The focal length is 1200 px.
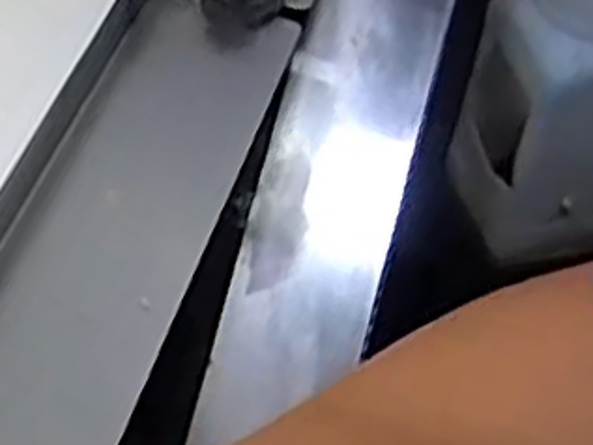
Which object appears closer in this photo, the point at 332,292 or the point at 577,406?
the point at 577,406

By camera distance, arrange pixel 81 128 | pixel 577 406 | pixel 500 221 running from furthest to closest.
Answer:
pixel 500 221, pixel 81 128, pixel 577 406

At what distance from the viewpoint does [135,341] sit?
58.9cm

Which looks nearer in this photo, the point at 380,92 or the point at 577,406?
the point at 577,406

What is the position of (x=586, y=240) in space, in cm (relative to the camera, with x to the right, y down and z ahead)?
(19.8, 1.2, 84.1)

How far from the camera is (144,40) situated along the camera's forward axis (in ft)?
1.918

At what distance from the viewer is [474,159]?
2.660ft

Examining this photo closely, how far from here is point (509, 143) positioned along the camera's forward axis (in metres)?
0.804

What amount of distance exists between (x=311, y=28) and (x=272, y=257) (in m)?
0.121

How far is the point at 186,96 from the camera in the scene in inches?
23.34

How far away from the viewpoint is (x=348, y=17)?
630mm

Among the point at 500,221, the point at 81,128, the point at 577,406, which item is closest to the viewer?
the point at 577,406

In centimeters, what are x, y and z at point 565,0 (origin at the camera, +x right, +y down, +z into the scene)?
(14.9, -12.3, 67.9)

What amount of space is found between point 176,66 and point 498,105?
0.278 metres

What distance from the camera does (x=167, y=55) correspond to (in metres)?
0.589

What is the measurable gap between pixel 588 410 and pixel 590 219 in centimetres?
52.3

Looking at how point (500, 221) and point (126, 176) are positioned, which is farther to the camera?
point (500, 221)

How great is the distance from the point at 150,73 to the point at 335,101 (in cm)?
10.3

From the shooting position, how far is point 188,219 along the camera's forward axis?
0.597 meters

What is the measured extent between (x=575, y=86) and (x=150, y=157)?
261 mm

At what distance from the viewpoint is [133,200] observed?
0.585 metres

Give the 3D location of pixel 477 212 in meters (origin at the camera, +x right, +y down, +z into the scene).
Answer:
(0.120, -0.007, 0.812)
